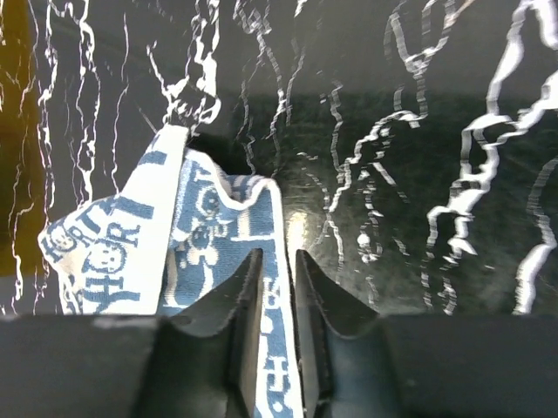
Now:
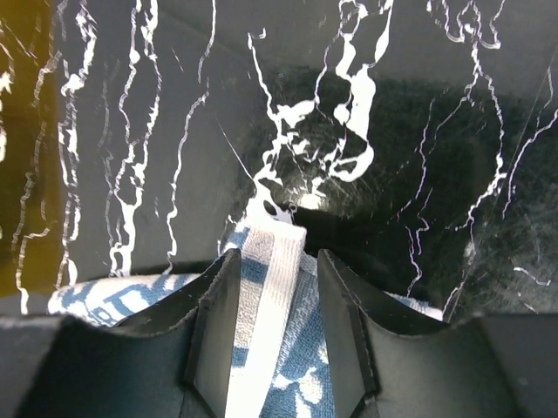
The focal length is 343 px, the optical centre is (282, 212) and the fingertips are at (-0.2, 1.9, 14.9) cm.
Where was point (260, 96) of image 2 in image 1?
[157, 82]
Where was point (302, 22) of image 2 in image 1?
[174, 34]
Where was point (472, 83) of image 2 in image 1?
[260, 53]
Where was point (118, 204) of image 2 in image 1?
[79, 172]
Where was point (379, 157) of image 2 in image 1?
[223, 105]
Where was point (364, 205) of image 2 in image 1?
[219, 135]
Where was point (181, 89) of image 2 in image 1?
[112, 87]
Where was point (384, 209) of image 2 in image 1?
[230, 135]
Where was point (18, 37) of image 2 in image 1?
[7, 71]
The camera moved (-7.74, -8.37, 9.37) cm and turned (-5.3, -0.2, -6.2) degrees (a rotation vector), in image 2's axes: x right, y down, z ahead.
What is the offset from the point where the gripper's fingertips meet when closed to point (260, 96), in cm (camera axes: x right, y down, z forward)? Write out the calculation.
Match in image 1: (157, 82)
Lens distortion: small
Corrected for the turn = (157, 82) rotated by (5.3, 0.2, 6.2) degrees = (170, 31)
Shift in x = 170 - 260 = -90 px
Pixels from centre = 170 - 282 = -112 px
Depth = (focal length * move right - pixels from centre * move ahead) / shift = (343 * (-7.74) - (-112) * 9.37) / (-90) = (-2654.82 - (-1049.44)) / (-90) = -1605.38 / (-90) = 17.8 cm
Right of the camera = (x - centre x) * depth / focal length = (260 - 282) * 17.8 / 343 = -1.1 cm
Down from the camera = (y - centre y) * depth / focal length = (96 - 212) * 17.8 / 343 = -6.0 cm
From the fingertips = (right, down, depth) - fingertips = (-1.1, -6.0, 17.8) - (-0.2, 1.9, 14.9) = (-0.9, -7.9, 2.9) cm
Would the fingertips close on that exact spot? no
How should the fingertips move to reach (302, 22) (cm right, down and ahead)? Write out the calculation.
Match in image 1: (174, 34)
Lens distortion: small
Corrected for the turn = (174, 34) rotated by (5.3, 0.2, 6.2) degrees = (192, -20)
Shift in x = 192 - 302 = -110 px
Pixels from centre = 192 - 282 = -90 px
Depth = (focal length * move right - pixels from centre * move ahead) / shift = (343 * (-7.74) - (-90) * 9.37) / (-110) = (-2654.82 - (-843.3)) / (-110) = -1811.52 / (-110) = 16.5 cm
Right of the camera ≈ 1.0 cm
Down from the camera ≈ -9.3 cm
From the fingertips = (right, down, depth) - fingertips = (1.0, -9.3, 16.5) - (-0.2, 1.9, 14.9) = (1.2, -11.2, 1.6) cm
Would the fingertips close on that exact spot? no
